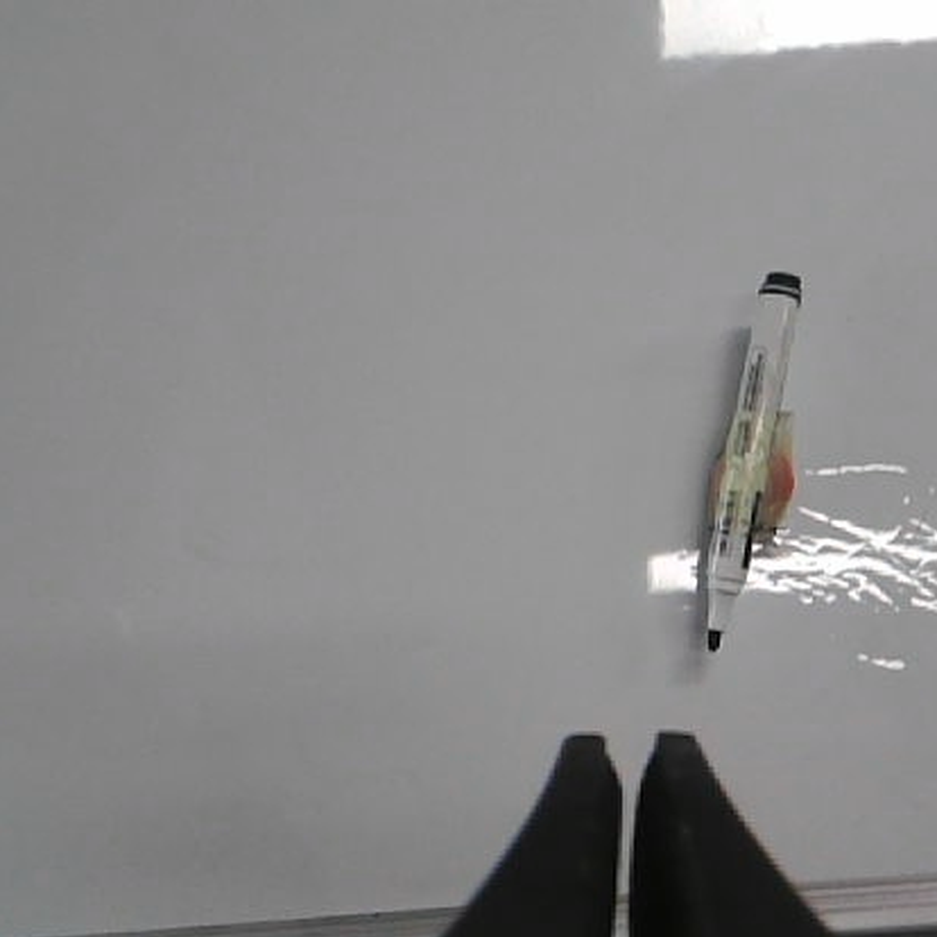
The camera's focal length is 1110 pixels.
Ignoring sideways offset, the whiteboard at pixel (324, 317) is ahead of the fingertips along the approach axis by 31 cm.
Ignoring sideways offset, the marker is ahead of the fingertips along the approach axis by 27 cm.
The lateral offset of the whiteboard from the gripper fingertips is 11 cm to the left.
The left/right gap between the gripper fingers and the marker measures 4 cm to the right.
